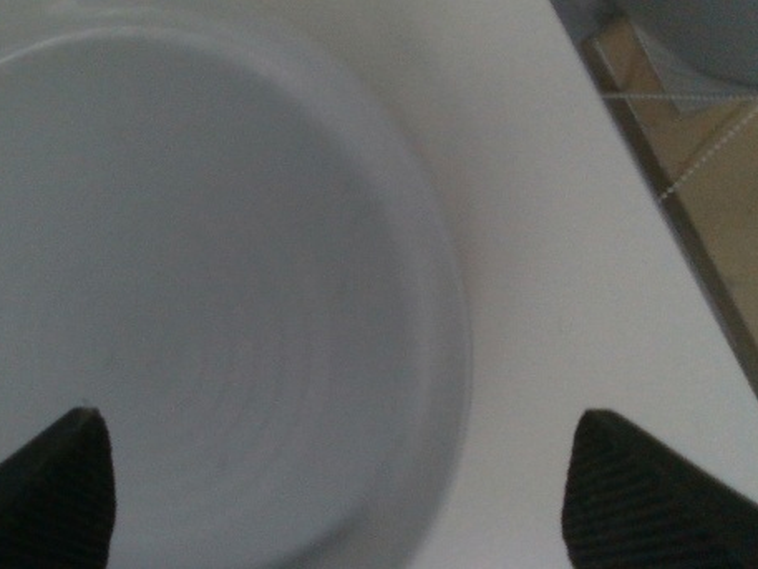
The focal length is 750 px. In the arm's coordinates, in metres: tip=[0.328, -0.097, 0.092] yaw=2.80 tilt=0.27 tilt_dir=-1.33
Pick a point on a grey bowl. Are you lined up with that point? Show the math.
Grey bowl: pixel (98, 287)
Spot straight below the gripper: (370, 339)
Offset right in the image ≈ -0.078 m
Offset up in the image ≈ 0.013 m
Image right, in the arm's axes = (cos(yaw), sin(yaw)) = (cos(2.80), sin(2.80)) = (-0.942, 0.335)
Image up, in the arm's axes = (-sin(yaw), cos(yaw)) = (-0.335, -0.942)
Move = offset right × image right + offset up × image up = -0.078 × (-0.942, 0.335) + 0.013 × (-0.335, -0.942) = (0.069, -0.038) m
Goal = tip + move = (0.328, -0.097) + (0.069, -0.038) = (0.397, -0.135) m
Distance to move = √(0.069² + (-0.038)²) = 0.079 m
Lined up (within 0.02 m)? 0.079 ≥ 0.02, so no
